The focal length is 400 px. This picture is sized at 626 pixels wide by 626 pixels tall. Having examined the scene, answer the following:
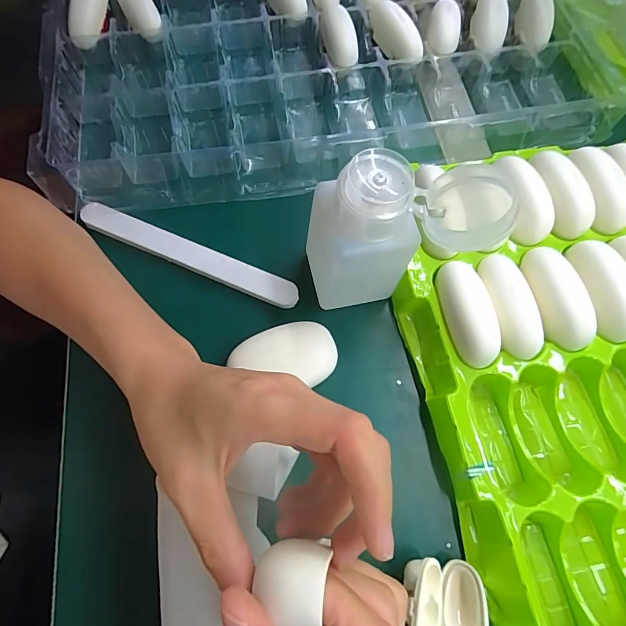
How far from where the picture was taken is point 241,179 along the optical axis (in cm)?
29.1

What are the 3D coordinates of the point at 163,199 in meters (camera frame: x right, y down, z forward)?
(-0.111, -0.085, 0.291)

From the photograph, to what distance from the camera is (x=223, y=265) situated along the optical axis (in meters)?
0.28

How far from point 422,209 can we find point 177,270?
0.593ft

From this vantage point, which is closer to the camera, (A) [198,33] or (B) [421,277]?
(B) [421,277]

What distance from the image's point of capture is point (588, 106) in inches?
12.45

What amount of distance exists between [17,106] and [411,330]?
1.77 metres

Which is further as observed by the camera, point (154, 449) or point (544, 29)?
point (544, 29)

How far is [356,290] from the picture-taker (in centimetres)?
25.7

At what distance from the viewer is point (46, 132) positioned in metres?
0.28

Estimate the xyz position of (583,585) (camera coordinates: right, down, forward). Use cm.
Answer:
(15.1, 15.3, 22.8)

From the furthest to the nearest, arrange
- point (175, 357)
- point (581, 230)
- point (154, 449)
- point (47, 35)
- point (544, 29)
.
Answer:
point (544, 29)
point (47, 35)
point (581, 230)
point (175, 357)
point (154, 449)

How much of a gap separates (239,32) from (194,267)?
22.6 cm

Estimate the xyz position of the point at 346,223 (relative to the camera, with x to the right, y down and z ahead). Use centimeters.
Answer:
(1.7, -4.5, 20.1)

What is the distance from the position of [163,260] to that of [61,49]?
0.676ft

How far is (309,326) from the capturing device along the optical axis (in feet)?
0.83

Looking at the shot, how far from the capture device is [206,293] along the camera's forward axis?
28.8 centimetres

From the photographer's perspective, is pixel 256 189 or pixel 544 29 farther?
pixel 544 29

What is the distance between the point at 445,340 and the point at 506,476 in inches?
3.45

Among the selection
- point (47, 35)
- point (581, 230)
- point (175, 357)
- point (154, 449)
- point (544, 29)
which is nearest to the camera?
point (154, 449)

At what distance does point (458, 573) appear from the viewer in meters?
0.22

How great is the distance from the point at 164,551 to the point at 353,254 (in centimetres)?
19.7

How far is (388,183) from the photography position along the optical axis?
189mm
